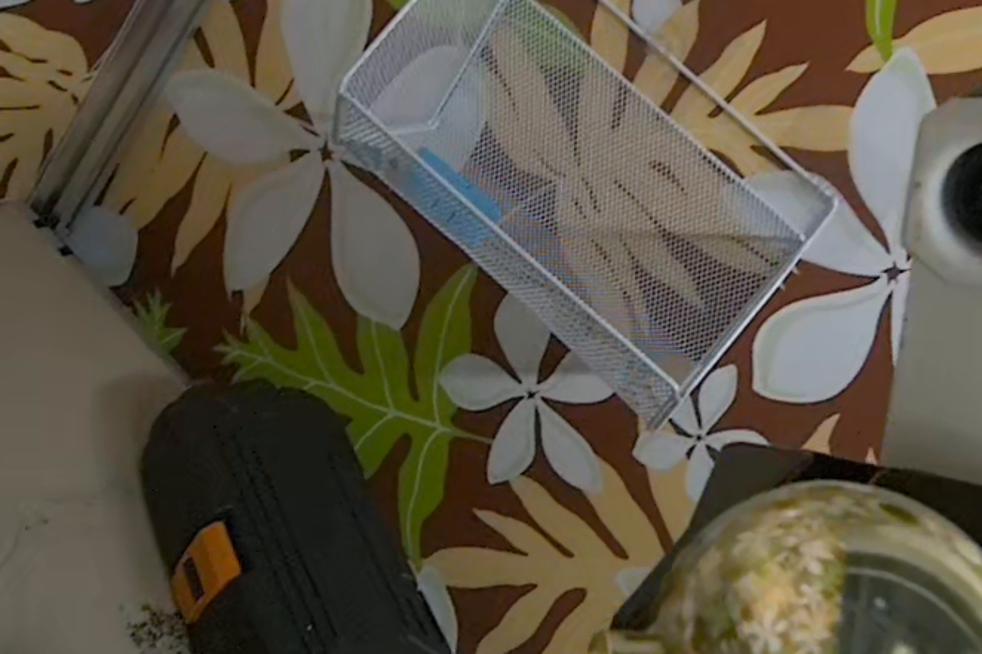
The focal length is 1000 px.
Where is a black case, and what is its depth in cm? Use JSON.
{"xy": [322, 653], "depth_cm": 58.3}
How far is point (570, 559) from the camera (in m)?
0.762
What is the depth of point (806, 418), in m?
0.675
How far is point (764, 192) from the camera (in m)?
0.651
